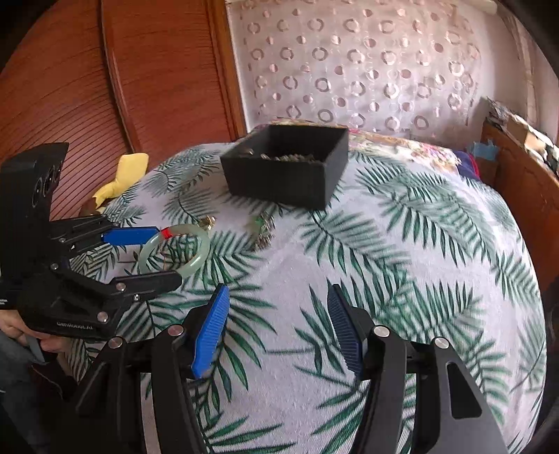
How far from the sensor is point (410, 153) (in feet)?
3.149

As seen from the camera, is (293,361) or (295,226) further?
(295,226)

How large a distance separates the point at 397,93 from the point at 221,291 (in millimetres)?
2109

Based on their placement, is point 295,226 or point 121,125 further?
point 121,125

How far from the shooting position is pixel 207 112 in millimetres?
1067

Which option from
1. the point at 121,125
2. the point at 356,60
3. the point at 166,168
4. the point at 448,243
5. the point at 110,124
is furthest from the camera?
the point at 356,60

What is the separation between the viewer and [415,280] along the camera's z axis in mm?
150

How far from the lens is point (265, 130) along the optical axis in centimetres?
30.2

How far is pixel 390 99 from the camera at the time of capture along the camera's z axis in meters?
1.447

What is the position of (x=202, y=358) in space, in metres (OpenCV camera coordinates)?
(-0.028, 0.046, 0.067)

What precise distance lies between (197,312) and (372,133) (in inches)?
56.85

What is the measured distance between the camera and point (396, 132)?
163.0 cm

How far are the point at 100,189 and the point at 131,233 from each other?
19.97 inches

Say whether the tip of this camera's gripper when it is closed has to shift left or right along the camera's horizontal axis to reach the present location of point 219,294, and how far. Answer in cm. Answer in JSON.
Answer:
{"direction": "left", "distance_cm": 3.2}

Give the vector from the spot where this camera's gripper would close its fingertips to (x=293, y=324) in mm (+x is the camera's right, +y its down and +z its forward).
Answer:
(10, 26, 13)

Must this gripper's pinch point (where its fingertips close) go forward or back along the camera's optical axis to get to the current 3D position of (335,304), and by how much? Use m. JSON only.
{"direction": "back", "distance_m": 0.027}

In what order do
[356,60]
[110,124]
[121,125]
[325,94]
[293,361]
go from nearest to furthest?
[293,361] → [110,124] → [121,125] → [356,60] → [325,94]

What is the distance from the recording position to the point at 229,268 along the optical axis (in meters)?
0.187

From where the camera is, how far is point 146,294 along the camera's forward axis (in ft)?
0.405

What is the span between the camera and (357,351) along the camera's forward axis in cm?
6.8

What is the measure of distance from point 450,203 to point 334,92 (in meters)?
1.949

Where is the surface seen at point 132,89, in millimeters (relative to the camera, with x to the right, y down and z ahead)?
(-630, -629, 603)

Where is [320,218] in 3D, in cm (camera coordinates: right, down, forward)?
(4.4, -1.8, 21.9)

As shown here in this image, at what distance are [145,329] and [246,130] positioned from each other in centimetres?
251.9

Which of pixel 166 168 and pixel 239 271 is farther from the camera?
pixel 166 168

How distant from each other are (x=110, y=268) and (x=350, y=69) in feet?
6.964

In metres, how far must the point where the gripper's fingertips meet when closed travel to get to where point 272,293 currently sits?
0.036
